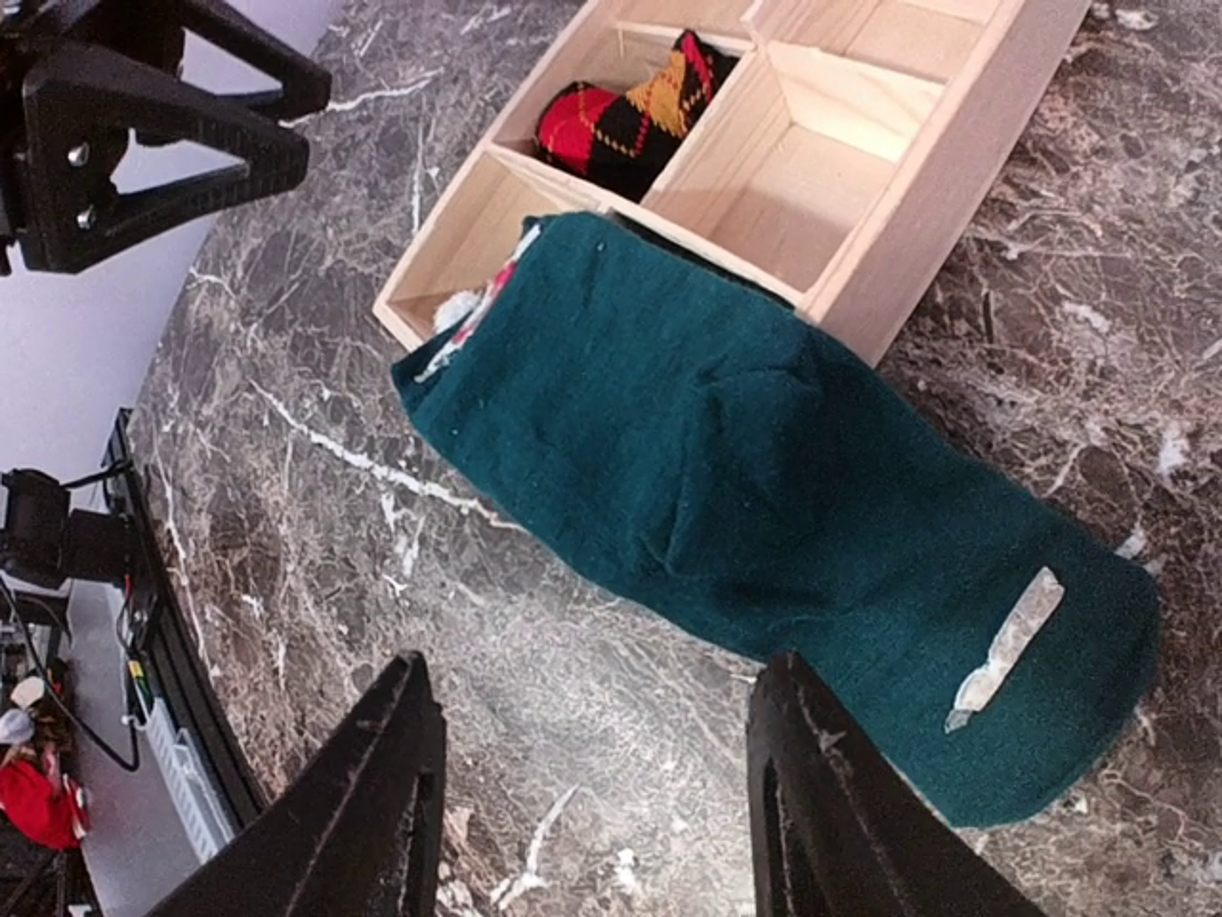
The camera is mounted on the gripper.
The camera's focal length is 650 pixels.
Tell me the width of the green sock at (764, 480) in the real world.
about 79 mm
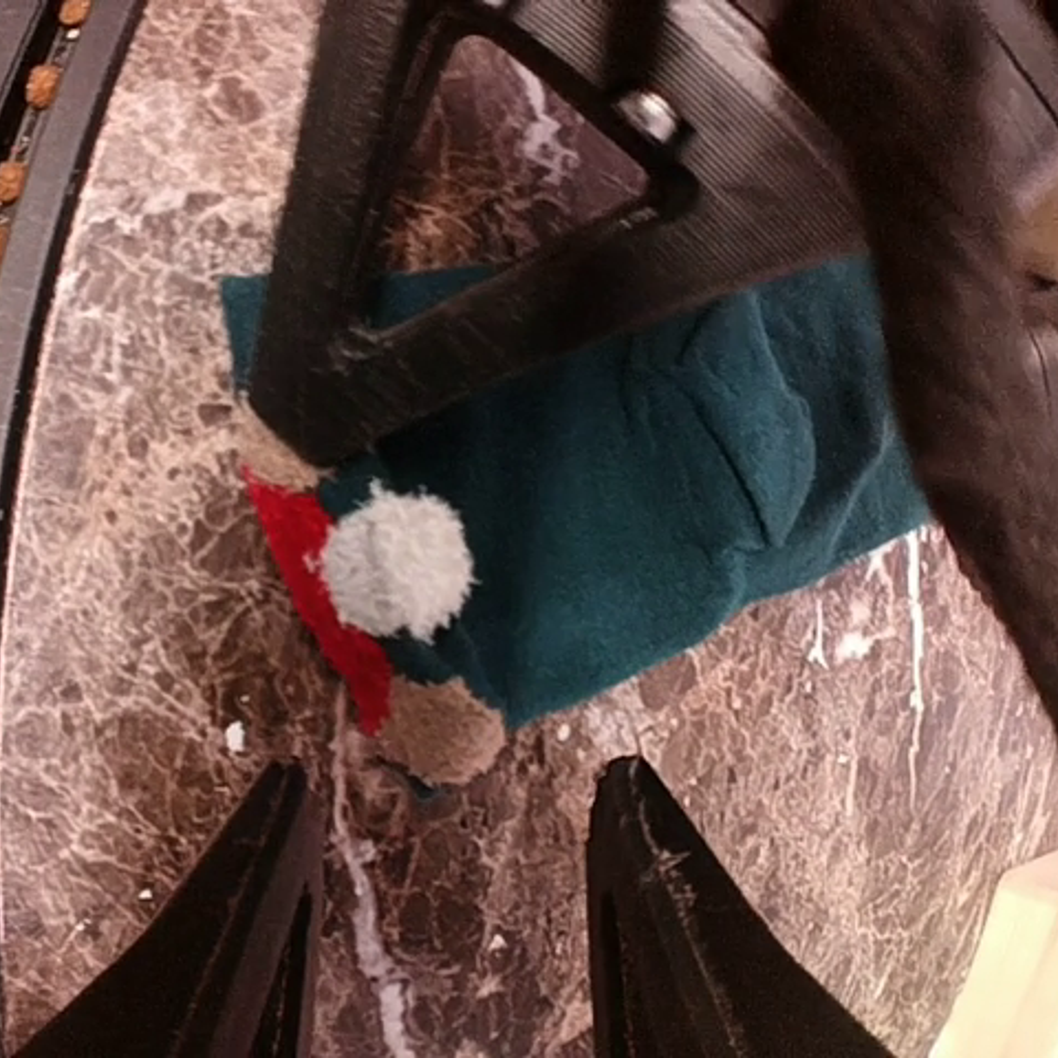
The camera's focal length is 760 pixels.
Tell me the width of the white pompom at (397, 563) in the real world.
about 22 mm
